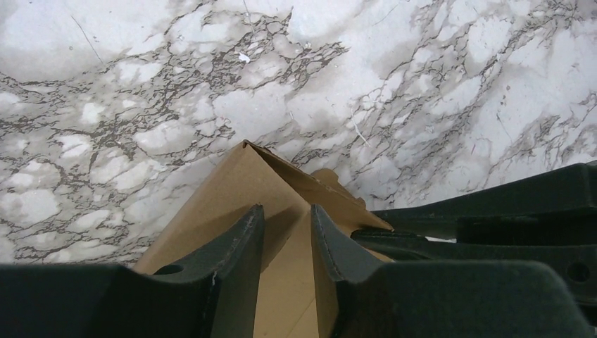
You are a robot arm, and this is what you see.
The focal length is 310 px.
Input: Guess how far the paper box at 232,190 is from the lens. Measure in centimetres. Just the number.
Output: 14.7
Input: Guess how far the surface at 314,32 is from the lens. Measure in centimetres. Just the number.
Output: 25.1
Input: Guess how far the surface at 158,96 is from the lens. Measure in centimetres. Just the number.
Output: 21.5
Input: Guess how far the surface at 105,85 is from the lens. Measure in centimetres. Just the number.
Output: 20.2
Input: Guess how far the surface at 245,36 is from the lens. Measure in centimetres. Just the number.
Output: 23.2
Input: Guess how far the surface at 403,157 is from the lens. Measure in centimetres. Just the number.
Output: 29.7
